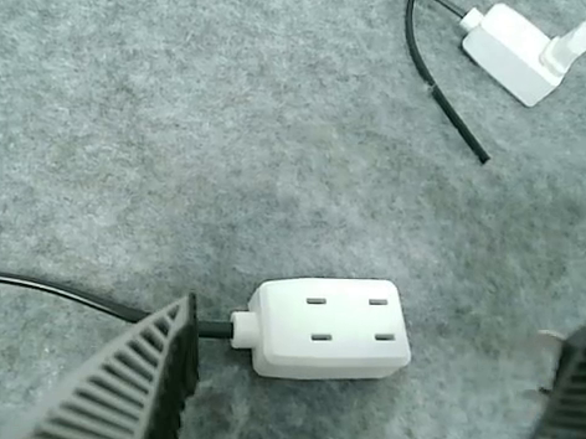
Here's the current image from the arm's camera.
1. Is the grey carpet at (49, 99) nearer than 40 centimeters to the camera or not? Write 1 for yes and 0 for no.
1
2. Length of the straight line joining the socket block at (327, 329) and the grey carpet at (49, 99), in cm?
13.3
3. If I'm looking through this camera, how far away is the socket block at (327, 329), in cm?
18.0
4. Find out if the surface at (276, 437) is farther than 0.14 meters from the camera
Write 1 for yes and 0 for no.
1
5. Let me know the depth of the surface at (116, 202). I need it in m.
0.196
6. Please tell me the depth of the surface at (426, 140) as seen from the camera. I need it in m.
0.258
